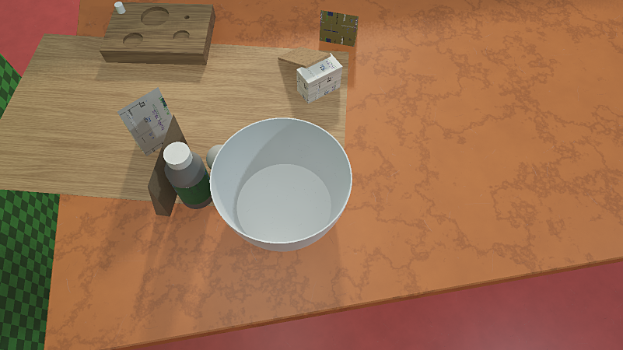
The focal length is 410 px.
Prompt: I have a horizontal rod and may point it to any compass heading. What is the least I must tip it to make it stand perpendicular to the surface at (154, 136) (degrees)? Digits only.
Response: 0

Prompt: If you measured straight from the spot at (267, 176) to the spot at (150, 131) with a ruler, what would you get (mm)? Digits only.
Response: 170

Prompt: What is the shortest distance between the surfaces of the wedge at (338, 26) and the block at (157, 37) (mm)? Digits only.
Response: 183

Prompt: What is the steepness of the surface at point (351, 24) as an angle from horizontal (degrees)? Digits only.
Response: 90

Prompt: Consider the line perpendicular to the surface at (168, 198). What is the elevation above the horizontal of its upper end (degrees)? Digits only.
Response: 0

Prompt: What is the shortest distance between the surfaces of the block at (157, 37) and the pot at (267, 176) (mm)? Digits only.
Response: 206

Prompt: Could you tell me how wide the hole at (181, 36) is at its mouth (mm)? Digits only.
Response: 26

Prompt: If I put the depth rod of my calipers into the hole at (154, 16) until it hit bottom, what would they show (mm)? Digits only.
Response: 8

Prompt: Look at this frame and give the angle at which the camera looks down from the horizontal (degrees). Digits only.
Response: 62

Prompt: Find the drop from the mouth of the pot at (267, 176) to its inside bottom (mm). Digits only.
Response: 83

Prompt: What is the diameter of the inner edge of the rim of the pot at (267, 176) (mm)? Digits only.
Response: 163

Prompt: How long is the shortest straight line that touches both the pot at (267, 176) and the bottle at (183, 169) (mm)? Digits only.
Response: 15

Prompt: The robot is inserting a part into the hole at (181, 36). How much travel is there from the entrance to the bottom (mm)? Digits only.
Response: 5

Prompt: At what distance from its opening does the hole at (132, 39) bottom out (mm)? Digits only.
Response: 5

